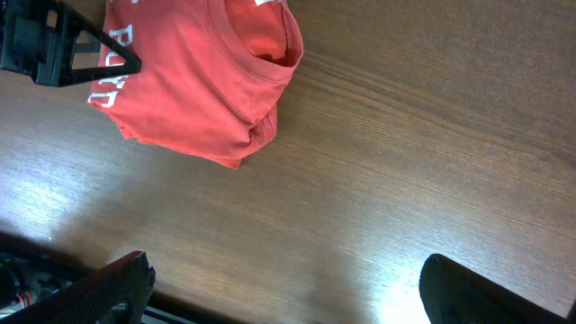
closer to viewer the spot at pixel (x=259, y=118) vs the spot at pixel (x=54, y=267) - The spot at pixel (x=259, y=118)
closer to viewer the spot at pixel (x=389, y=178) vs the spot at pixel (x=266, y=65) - The spot at pixel (x=266, y=65)
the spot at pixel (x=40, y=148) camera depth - 38.1 centimeters
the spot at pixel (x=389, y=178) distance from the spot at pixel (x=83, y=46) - 39.1 centimeters
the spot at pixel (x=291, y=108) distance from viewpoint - 34.5 centimeters
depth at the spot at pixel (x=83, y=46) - 33.8 centimeters
